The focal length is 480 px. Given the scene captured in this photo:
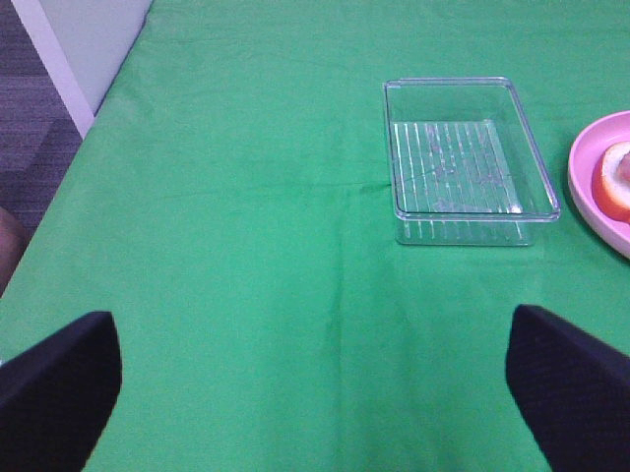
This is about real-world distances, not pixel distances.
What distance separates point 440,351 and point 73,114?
0.489 meters

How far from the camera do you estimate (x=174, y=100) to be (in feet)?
1.906

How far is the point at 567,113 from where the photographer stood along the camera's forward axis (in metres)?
0.549

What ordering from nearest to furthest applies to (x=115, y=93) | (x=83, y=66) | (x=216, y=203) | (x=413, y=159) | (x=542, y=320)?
(x=542, y=320)
(x=216, y=203)
(x=413, y=159)
(x=83, y=66)
(x=115, y=93)

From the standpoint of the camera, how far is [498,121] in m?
0.533

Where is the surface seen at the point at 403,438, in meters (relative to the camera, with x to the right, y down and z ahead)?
(0.062, 0.154, 0.337)

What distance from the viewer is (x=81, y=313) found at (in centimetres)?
40.4

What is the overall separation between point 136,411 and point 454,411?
0.747 feet

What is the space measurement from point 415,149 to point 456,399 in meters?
0.261

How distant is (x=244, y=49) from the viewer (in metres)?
0.647

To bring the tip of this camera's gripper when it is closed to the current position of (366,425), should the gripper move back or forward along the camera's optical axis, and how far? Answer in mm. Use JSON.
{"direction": "forward", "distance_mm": 222}

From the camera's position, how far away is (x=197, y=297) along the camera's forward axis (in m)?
0.410

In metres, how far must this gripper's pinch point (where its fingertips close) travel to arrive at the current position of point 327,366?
0.263

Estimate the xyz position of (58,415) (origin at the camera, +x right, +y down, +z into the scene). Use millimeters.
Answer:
(-49, 39, 94)

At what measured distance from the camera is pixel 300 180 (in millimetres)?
493

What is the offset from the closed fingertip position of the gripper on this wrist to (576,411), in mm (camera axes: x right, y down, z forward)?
(51, 6, -26)

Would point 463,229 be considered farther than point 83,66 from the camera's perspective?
No

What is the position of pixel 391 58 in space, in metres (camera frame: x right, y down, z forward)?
(0.100, -0.201, 0.627)

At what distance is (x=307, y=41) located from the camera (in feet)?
2.152

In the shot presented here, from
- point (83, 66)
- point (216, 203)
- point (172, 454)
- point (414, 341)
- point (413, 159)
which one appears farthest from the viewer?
point (83, 66)

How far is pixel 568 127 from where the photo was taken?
0.535 metres

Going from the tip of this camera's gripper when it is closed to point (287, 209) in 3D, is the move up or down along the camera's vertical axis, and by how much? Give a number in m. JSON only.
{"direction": "up", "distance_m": 0.036}

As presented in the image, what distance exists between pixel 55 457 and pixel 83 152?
489 millimetres

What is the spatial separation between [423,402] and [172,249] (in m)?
0.249

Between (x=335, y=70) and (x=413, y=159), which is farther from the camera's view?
(x=335, y=70)

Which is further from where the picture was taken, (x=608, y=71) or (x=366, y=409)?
(x=608, y=71)

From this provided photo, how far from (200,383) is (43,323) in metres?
0.144
